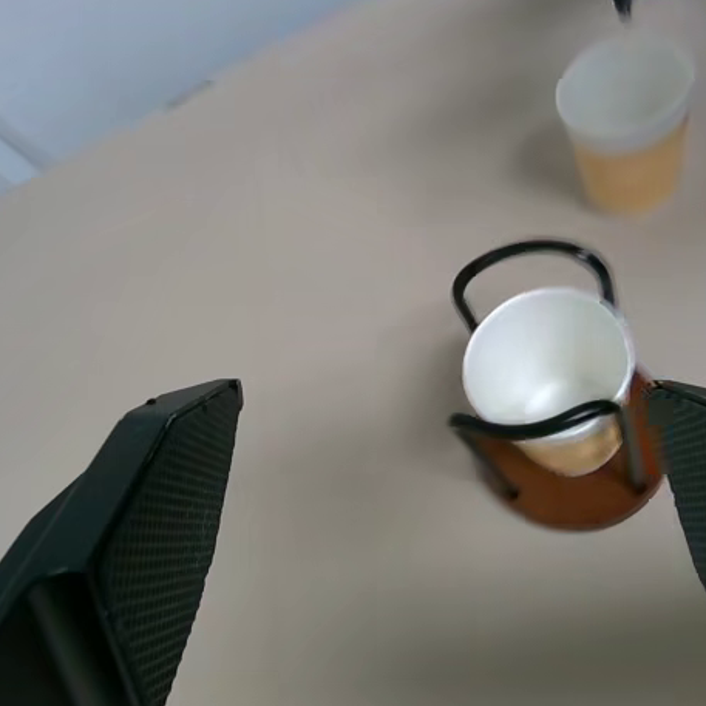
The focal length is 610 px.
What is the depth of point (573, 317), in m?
0.288
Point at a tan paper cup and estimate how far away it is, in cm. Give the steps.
Pixel: (643, 138)
Edge pixels: (557, 111), (684, 130)
Apparent size = √((684 - 557)² + (130 - 111)²) = 128 px
Actual size ≈ 7.0 cm
Depth = focal length × actual size / apparent size = 610 × 7.0 / 128 = 33.4 cm
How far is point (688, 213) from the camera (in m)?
0.369
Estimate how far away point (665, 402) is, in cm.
9.8
